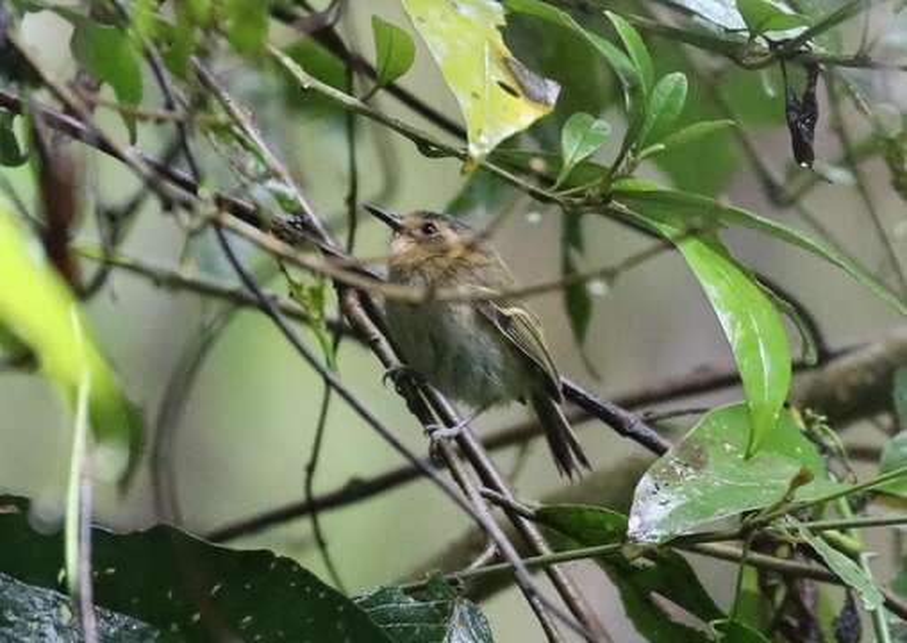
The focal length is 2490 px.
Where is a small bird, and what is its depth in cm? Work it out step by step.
Pixel: (474, 327)
Edge pixels: (374, 206), (577, 470)
Apparent size = √((577 - 374)² + (470 - 206)²) = 333 px
Physical size ≈ 10.4 cm
Distance = focal length · physical size / apparent size = 2490 · 10.4 / 333 = 77.8 cm
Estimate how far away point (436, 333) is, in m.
0.764
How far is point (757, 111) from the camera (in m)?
0.771
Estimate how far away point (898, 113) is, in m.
0.625
